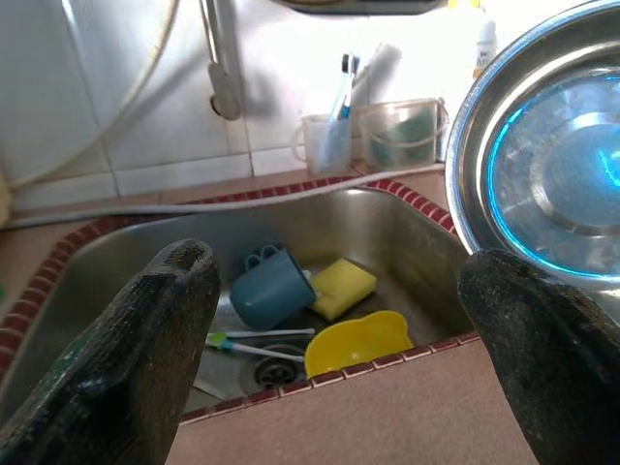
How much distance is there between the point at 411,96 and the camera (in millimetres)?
617

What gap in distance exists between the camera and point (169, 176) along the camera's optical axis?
55.6cm

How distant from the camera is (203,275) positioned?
0.297 ft

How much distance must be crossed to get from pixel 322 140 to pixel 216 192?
0.534ft

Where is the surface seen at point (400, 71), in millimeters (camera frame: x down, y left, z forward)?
(-246, -135, 597)

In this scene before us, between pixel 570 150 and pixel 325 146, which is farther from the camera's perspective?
pixel 325 146

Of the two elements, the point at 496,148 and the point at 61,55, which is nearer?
the point at 496,148

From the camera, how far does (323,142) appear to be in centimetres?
54.2

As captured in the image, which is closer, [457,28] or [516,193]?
[516,193]

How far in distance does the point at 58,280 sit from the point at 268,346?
23.9 centimetres

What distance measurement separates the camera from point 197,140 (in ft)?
1.803

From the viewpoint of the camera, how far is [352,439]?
0.197 metres

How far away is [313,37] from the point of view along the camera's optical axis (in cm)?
54.0

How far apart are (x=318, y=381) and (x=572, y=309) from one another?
18.5 centimetres

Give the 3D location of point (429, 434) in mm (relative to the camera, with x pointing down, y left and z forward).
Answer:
(103, -59, 197)

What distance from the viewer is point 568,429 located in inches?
2.55

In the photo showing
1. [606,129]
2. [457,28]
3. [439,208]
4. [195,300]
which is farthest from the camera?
[457,28]

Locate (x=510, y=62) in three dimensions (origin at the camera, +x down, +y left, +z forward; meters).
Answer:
(-0.079, -0.093, 0.182)

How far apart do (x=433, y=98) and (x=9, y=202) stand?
0.570m

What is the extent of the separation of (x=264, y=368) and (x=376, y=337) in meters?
0.142

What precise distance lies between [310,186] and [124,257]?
0.255m

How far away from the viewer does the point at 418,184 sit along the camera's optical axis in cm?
51.9

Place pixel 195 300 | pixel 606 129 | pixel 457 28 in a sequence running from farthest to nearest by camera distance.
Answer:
1. pixel 457 28
2. pixel 606 129
3. pixel 195 300
